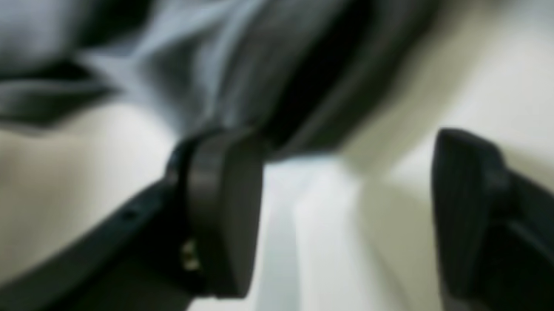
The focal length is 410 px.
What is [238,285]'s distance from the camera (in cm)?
9.3

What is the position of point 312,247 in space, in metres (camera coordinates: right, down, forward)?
(0.013, 0.032, 0.139)

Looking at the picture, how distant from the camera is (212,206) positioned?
0.085 metres

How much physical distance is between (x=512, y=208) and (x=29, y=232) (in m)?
0.268

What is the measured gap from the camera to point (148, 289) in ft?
0.254

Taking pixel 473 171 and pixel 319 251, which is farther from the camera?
pixel 319 251

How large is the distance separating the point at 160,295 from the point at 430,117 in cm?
8.6

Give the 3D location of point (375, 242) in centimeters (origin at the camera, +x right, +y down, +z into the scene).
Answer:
(3.1, 2.8, 12.5)

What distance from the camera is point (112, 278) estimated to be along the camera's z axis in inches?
2.71

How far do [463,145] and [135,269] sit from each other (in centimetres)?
6.9

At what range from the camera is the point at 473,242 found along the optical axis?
0.076 m

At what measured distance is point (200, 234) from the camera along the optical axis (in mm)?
87

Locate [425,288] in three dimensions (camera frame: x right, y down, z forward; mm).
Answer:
(44, 40, 113)

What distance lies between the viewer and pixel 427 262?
0.114 metres

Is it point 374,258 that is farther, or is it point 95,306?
point 374,258

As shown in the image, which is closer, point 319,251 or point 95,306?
point 95,306

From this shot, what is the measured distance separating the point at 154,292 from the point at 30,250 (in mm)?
216

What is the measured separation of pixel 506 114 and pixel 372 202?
48mm

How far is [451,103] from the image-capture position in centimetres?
11.3

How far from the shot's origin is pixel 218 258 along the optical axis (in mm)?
89
